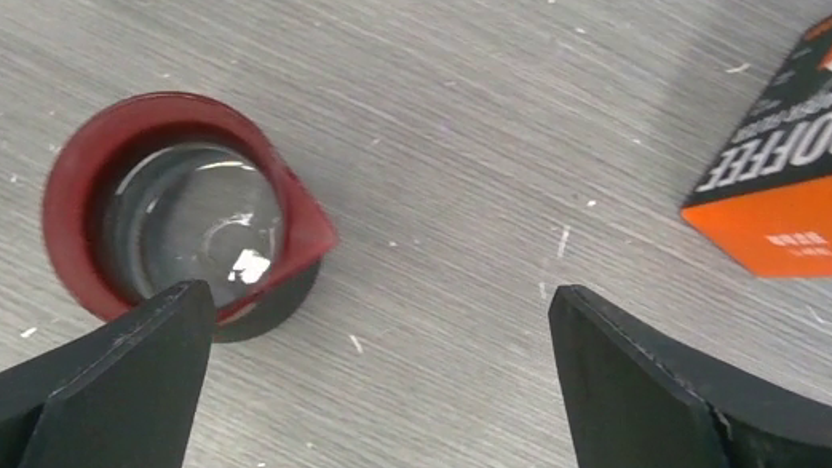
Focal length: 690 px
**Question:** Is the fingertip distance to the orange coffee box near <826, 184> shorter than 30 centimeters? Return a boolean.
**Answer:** true

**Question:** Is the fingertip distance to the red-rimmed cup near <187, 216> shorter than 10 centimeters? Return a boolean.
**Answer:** false

